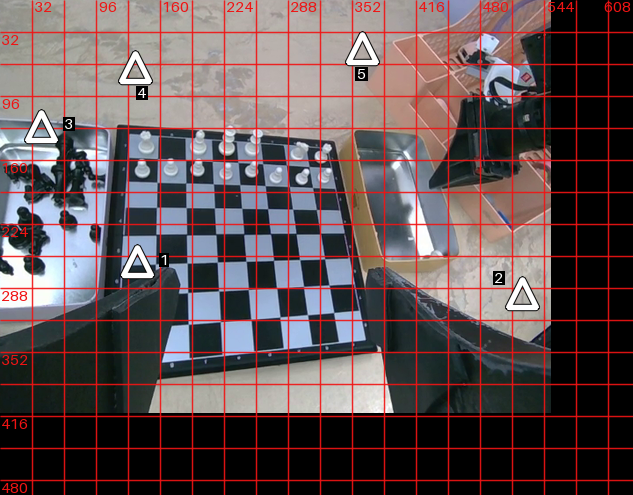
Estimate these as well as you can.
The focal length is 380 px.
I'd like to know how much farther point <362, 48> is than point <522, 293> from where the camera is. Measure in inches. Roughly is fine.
Relative to the camera, point <362, 48> is deeper than point <522, 293> by 6 in.
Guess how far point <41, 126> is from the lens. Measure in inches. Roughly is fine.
Measured from the camera, point <41, 126> is 16 in away.
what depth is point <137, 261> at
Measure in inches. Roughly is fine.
The camera is separated from point <137, 261> by 15 in.
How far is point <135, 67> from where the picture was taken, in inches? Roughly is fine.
The z-distance from the camera to point <135, 67> is 20 in.
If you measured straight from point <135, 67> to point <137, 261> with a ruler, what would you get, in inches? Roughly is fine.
The actual distance between point <135, 67> and point <137, 261> is close to 11 in.
